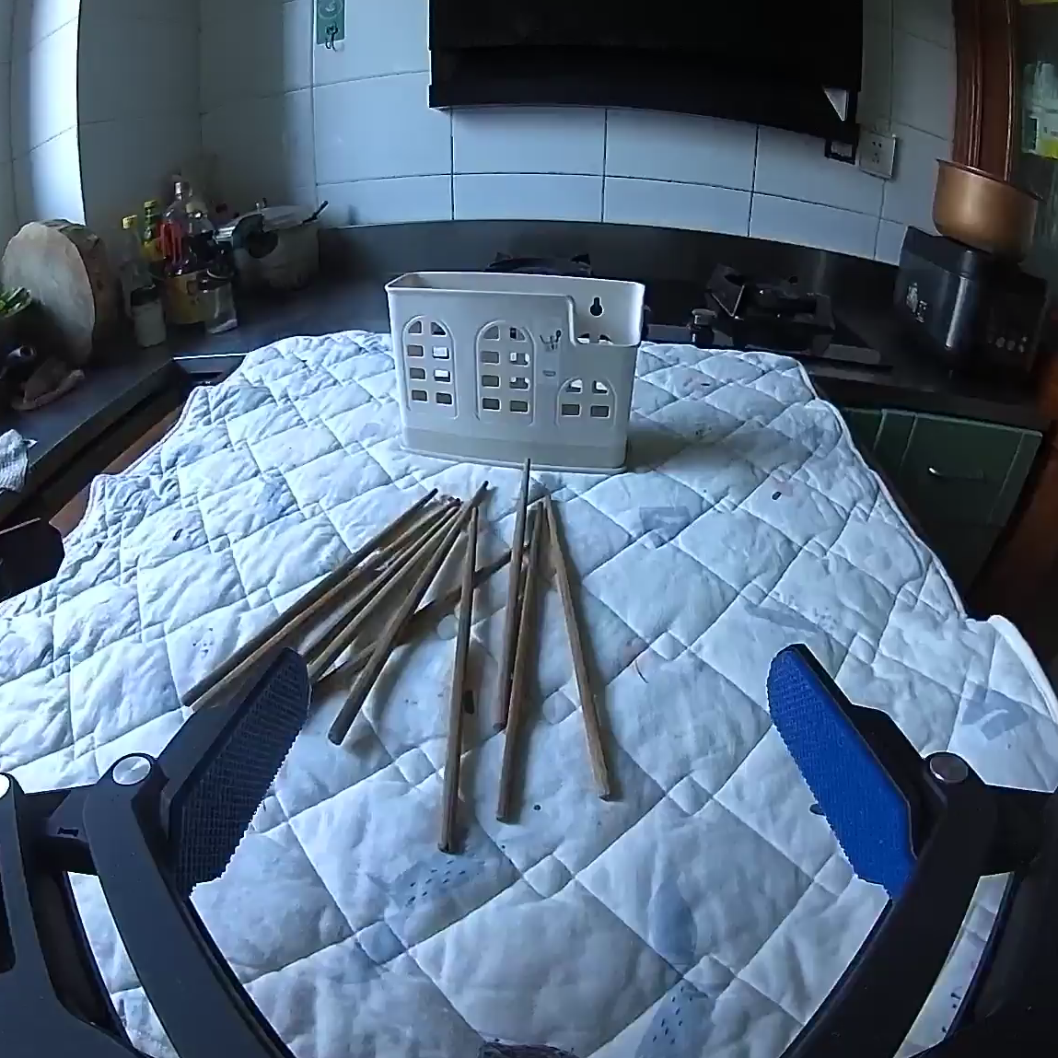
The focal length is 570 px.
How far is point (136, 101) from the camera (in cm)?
76.7
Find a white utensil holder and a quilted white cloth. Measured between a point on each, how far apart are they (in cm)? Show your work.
White utensil holder: pixel (512, 366), depth ≈ 41.6 cm
Quilted white cloth: pixel (680, 919), depth ≈ 17.4 cm
Offset in the image plane ≈ 27.6 cm
Depth offset = 41.6 - 17.4 = 24.2 cm
Straight-line distance = √(offset in the image plane² + depth offset²) = √(27.6² + 24.2²) = 36.7 cm
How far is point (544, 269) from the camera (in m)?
0.987
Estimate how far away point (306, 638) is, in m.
0.302
